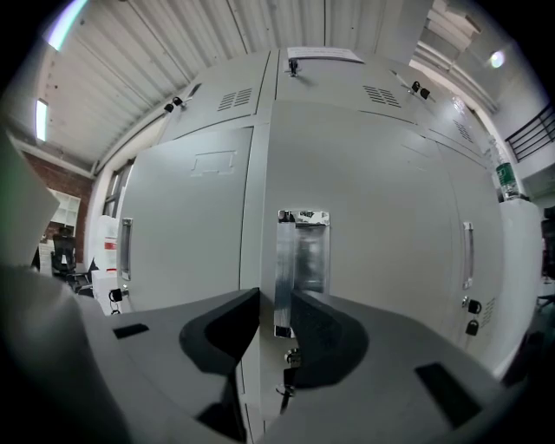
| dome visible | No. |
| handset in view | No. |
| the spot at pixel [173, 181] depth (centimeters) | 16 |
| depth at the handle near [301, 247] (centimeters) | 13 |
